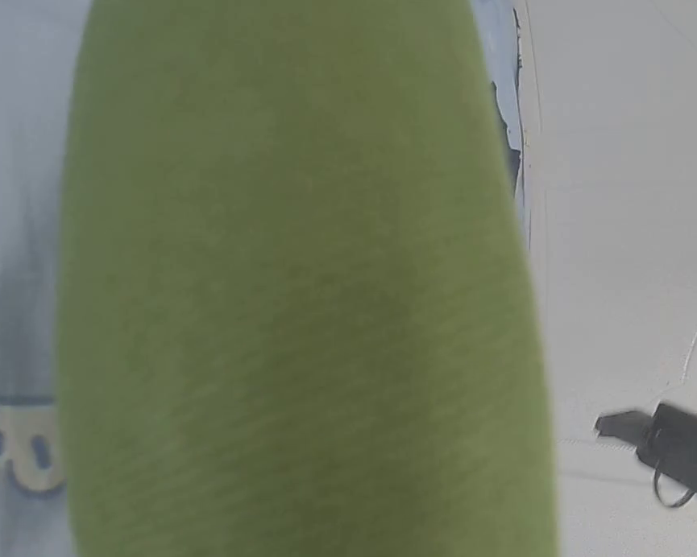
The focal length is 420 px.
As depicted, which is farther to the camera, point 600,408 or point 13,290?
point 600,408

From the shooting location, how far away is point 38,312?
0.394ft

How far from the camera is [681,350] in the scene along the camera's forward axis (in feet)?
2.225

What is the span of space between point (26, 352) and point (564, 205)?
948mm

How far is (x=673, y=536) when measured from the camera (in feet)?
1.957

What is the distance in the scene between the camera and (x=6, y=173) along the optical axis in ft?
0.373

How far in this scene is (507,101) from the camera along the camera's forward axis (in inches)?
30.51

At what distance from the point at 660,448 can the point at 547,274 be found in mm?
669

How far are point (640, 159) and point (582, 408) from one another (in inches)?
20.98

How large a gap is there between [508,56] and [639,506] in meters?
0.952

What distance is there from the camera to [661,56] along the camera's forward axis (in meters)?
0.775

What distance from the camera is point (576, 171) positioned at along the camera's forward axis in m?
0.850

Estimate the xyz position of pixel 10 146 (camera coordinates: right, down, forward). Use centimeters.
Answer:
(-10.9, -4.9, 11.5)

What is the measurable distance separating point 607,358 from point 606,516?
1.077 feet

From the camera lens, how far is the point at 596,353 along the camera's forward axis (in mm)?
767

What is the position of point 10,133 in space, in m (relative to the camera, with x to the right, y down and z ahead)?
(-0.109, -0.054, 0.115)

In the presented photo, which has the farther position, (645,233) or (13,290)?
(645,233)

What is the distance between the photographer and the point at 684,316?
0.685 metres

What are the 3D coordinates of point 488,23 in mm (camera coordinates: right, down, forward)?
(253, -477, 717)

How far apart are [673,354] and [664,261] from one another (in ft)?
0.598
